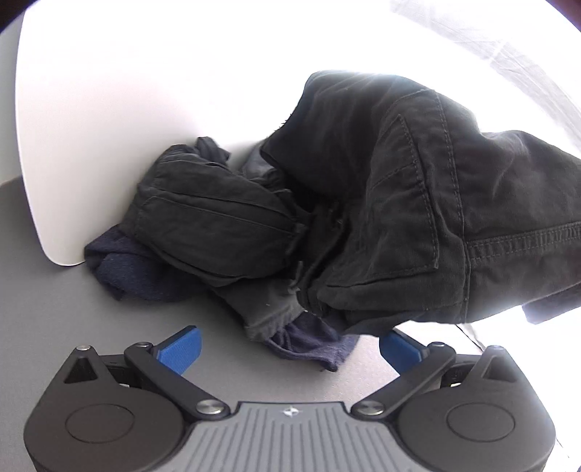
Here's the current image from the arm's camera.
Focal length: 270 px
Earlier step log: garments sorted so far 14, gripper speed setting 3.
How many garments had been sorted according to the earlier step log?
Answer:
The log says 14 garments had been sorted.
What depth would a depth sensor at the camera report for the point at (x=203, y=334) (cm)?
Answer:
30.2
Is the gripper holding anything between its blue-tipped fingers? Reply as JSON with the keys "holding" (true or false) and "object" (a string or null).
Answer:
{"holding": false, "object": null}
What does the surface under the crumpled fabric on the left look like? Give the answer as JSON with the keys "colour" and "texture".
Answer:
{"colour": "grey", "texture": "smooth and plain"}
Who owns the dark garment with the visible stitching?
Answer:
I can't tell who owns it from the photo.
